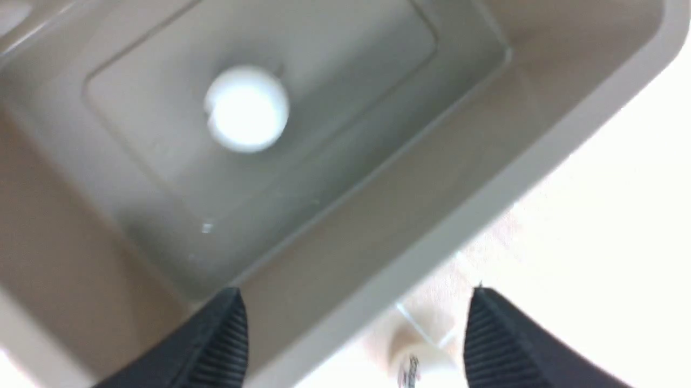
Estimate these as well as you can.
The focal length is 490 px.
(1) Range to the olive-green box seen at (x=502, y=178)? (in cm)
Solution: I'd estimate 19.2 centimetres.
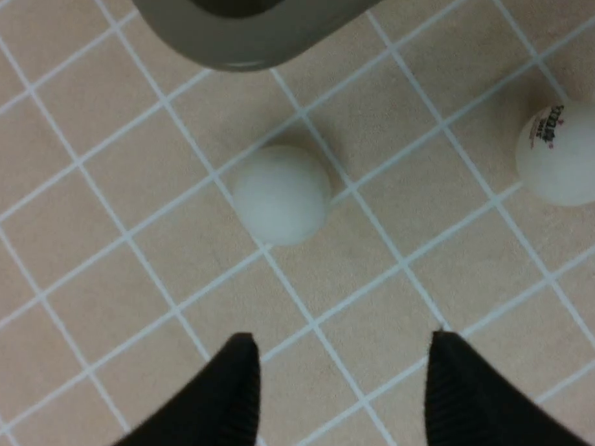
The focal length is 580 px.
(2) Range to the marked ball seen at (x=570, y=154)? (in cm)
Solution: I'd estimate 20.6 centimetres.
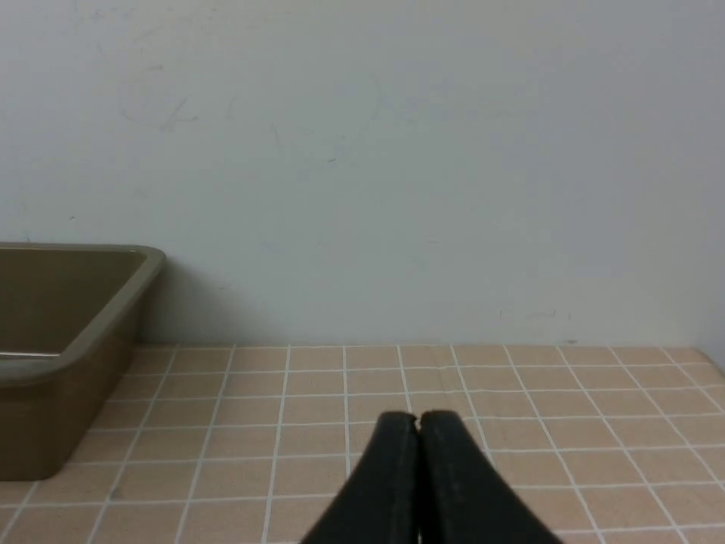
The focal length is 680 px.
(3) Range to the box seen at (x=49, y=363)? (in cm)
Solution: I'd estimate 38.1 centimetres.
